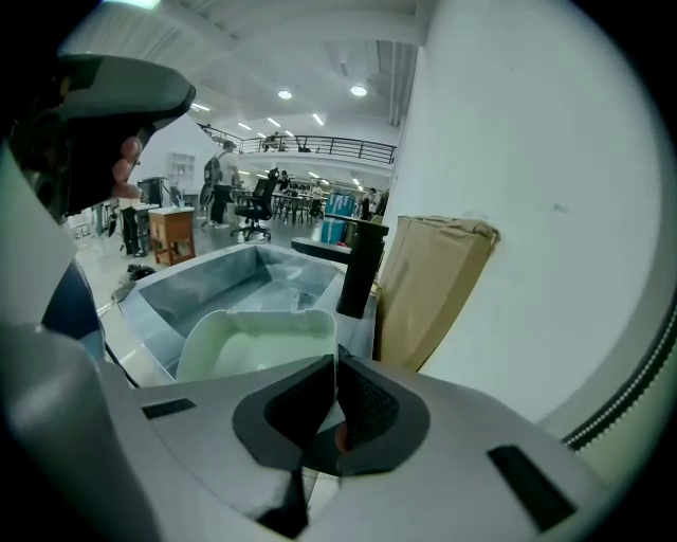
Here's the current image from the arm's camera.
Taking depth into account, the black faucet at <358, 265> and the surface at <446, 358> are 0.182 meters apart.
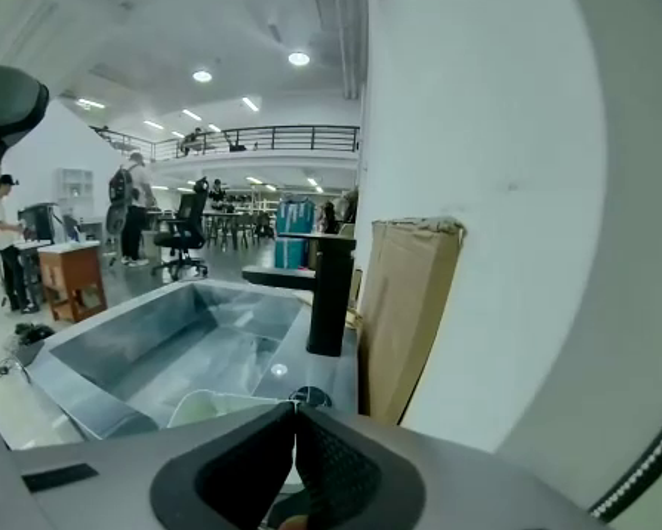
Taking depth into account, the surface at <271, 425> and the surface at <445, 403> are 0.111 meters apart.
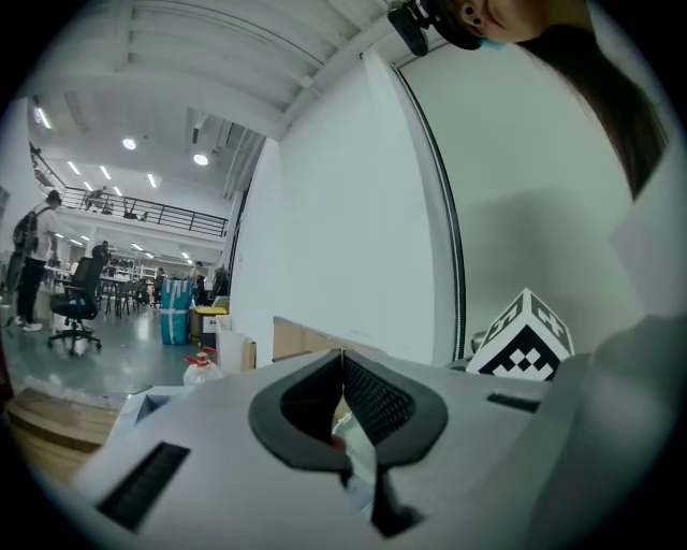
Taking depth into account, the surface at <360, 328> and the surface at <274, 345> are 0.541 meters apart.
